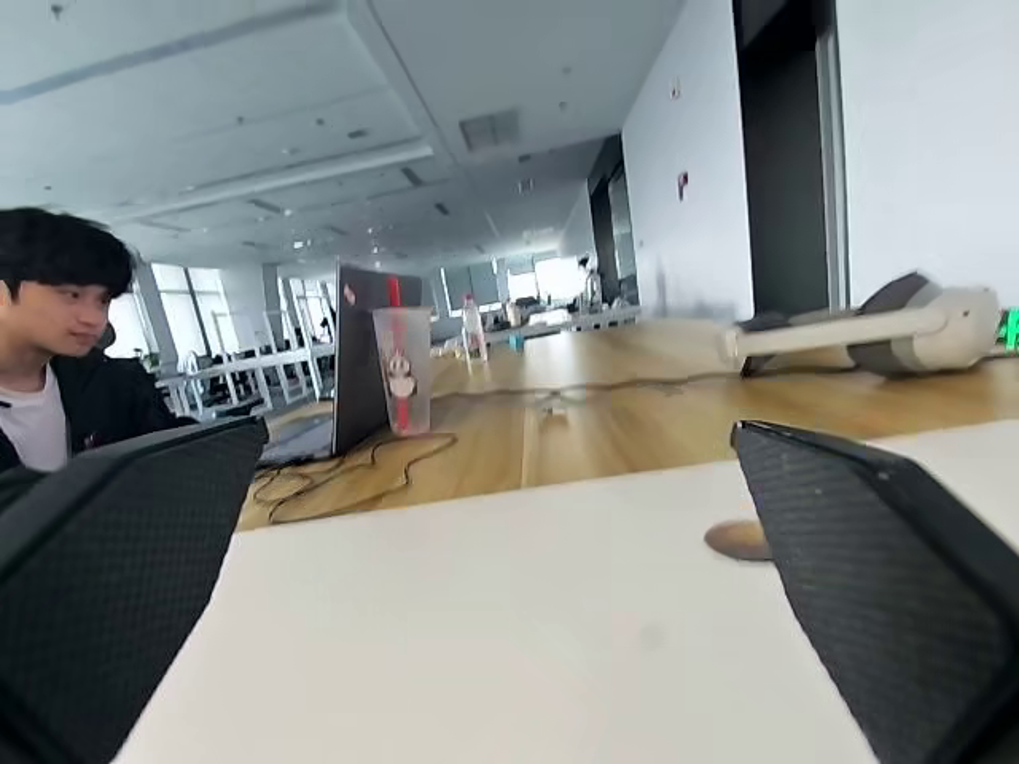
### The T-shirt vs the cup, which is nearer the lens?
the cup

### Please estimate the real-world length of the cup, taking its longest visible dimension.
approx. 0.165 metres

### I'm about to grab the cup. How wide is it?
approx. 0.063 metres

